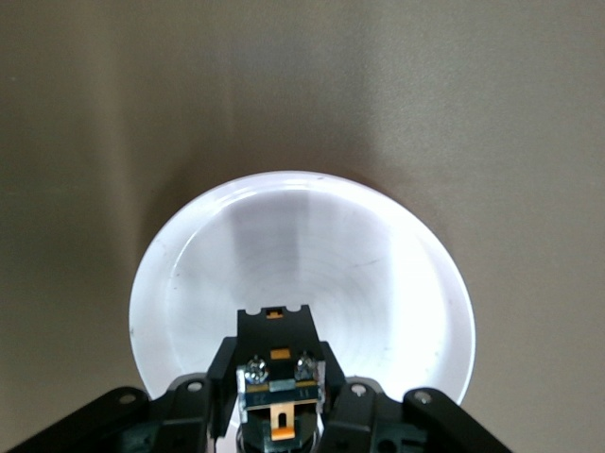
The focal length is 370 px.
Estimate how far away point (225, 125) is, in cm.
19.3
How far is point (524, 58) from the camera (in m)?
0.171
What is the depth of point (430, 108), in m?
0.180
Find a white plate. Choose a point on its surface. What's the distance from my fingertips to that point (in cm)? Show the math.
Where the fingertips would meet: at (280, 361), depth ~ 16.4 cm
White plate: at (280, 238), depth ~ 19.9 cm
Forward = object depth - fingertip depth = 19.9 - 16.4 = 3.5 cm
Right of the fingertips ~ -0.2 cm
Down from the fingertips ~ -5.4 cm
Distance = sqrt(forward**2 + right**2 + down**2) = sqrt(3.5**2 + (-0.2)**2 + (-5.4)**2) = 6.4 cm
